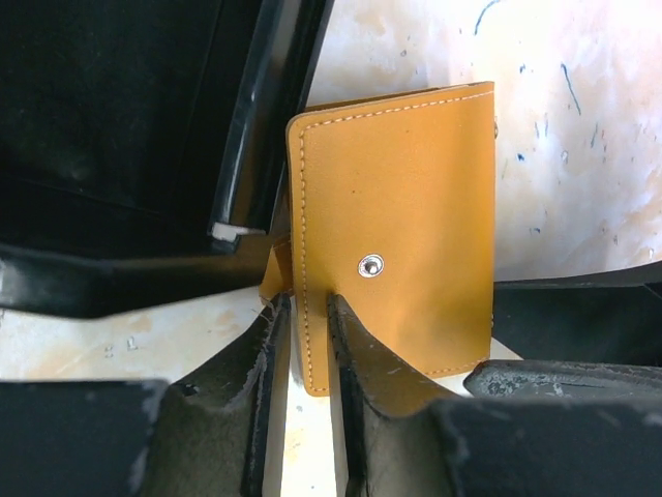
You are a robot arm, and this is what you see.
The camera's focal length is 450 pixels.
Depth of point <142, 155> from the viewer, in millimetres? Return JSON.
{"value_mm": 132}

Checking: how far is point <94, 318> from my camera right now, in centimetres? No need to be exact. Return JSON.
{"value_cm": 7}

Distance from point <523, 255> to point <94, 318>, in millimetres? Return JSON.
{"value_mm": 184}

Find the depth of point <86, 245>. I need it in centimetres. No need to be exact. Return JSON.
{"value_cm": 7}

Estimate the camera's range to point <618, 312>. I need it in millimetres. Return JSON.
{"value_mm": 176}

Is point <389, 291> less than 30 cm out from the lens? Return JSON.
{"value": true}

